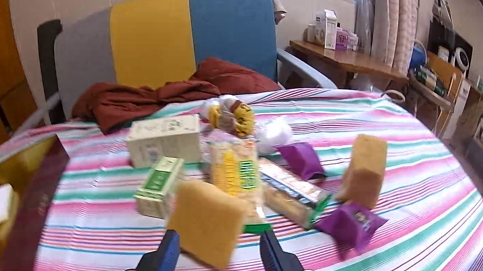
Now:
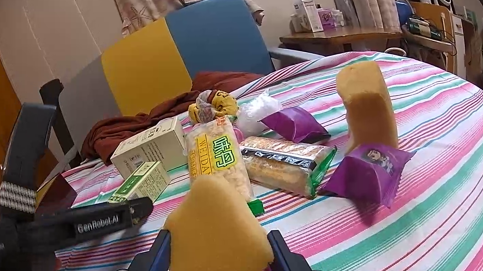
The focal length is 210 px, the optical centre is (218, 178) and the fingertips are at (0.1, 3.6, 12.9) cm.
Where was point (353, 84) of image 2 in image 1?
[363, 156]
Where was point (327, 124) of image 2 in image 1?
[325, 163]
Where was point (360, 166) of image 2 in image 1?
[348, 221]
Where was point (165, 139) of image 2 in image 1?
[186, 137]
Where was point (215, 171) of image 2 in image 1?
[239, 191]
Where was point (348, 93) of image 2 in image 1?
[358, 164]
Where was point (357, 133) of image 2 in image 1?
[351, 190]
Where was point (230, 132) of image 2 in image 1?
[254, 157]
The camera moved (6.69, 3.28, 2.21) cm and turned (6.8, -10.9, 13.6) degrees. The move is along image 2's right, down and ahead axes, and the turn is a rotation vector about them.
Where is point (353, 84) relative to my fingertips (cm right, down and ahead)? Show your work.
Match in image 1: (363, 156)
Lens distortion: too large to triangulate
Estimated depth ≈ 12.6 cm
Right of the camera ≈ 10.4 cm
Down from the camera ≈ -7.3 cm
Offset = (right, down, depth) - fingertips = (10.4, -7.3, 12.6) - (0.1, 3.6, 12.9) = (10.3, -10.9, -0.3) cm
Between the fingers? no
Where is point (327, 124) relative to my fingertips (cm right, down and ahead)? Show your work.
Match in image 1: (325, 163)
Lens distortion: noticeable, but triangulation still works here
Without the rotation = (325, 163) rotated by (-6.8, 10.9, -13.6) degrees = (375, 155)
Parallax in x = 375 - 327 = 48 px
Pixels from centre = 375 - 218 = 157 px
Depth = (focal length × move right - pixels from centre × move ahead) / parallax = (210 × 6.69 - 157 × 2.21) / 48 = (1404.9 - 346.97) / 48 = 1057.93 / 48 = 22.0 cm
Right of the camera ≈ 13.0 cm
Down from the camera ≈ -6.4 cm
Offset = (right, down, depth) - fingertips = (13.0, -6.4, 22.0) - (0.1, 3.6, 12.9) = (12.9, -10.0, 9.1) cm
Between the fingers? no
